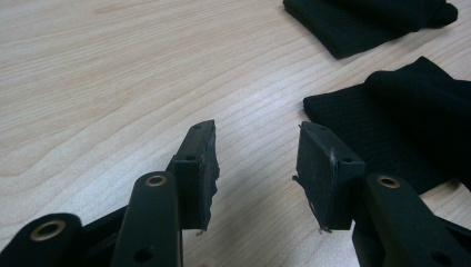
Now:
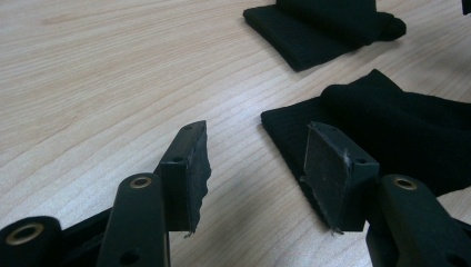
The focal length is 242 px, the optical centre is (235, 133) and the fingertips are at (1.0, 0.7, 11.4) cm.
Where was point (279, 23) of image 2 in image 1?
[320, 10]
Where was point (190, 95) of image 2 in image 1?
[232, 80]
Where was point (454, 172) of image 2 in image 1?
out of view
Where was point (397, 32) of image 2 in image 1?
[447, 19]
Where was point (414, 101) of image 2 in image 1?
[467, 89]
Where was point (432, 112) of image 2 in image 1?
out of view
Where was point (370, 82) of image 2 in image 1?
[417, 70]
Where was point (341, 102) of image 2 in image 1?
[386, 89]
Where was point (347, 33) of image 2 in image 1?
[392, 20]
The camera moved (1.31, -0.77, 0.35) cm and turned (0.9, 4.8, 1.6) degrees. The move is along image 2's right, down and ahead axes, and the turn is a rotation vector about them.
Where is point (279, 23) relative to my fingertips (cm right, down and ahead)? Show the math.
Same point in image 1: (320, 10)
Lens distortion: small
Without the rotation = (320, 10) rotated by (-0.9, -4.8, -1.6) degrees = (294, 16)
Disparity in x = 294 - 279 = 15 px
Pixels from centre = 294 - 235 = 59 px
Depth = (focal length * move right - pixels from centre * move ahead) / disparity = (242 * 1.31 - 59 * 0.35) / 15 = (317.02 - 20.65) / 15 = 296.37 / 15 = 19.8 cm
Right of the camera = (x - centre x) * depth / focal length = (279 - 235) * 19.8 / 242 = 3.6 cm
Down from the camera = (y - centre y) * depth / focal length = (23 - 133) * 19.8 / 242 = -9.0 cm
From the fingertips = (right, down, depth) - fingertips = (3.6, -9.0, 19.8) - (1.0, 0.7, 11.4) = (2.6, -9.7, 8.4) cm
Is that point where the fingertips would close? no
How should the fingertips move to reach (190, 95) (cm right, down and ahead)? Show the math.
Same point in image 1: (232, 80)
Lens distortion: small
Without the rotation = (232, 80) rotated by (-0.9, -4.8, -1.6) degrees = (210, 84)
Disparity in x = 210 - 190 = 20 px
Pixels from centre = 210 - 235 = -25 px
Depth = (focal length * move right - pixels from centre * move ahead) / disparity = (242 * 1.31 - (-25) * 0.35) / 20 = (317.02 - (-8.75)) / 20 = 325.77 / 20 = 16.3 cm
Right of the camera = (x - centre x) * depth / focal length = (190 - 235) * 16.3 / 242 = -3.0 cm
Down from the camera = (y - centre y) * depth / focal length = (95 - 133) * 16.3 / 242 = -2.6 cm
From the fingertips = (right, down, depth) - fingertips = (-3.0, -2.6, 16.3) - (1.0, 0.7, 11.4) = (-4.0, -3.3, 4.9) cm
Is that point where the fingertips would close? no
